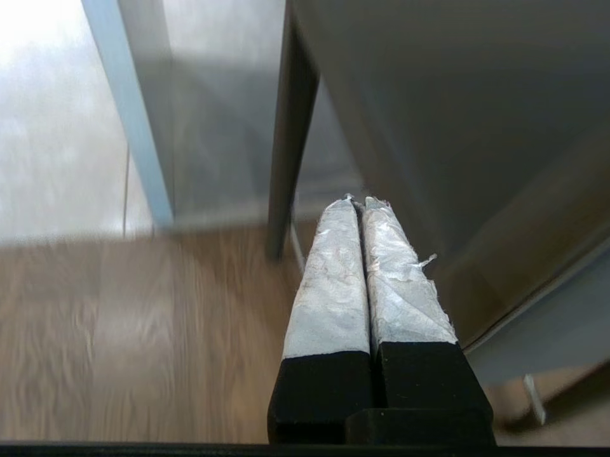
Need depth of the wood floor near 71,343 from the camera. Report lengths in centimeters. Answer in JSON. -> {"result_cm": 74.2}
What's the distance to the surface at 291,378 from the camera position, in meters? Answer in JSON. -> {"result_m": 0.078}
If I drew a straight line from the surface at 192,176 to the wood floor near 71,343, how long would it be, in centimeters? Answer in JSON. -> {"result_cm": 43.2}
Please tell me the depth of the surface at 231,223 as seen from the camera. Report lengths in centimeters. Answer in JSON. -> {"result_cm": 92.0}
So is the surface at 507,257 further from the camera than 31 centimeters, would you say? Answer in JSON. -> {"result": false}
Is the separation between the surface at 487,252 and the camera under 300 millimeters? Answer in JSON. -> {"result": true}
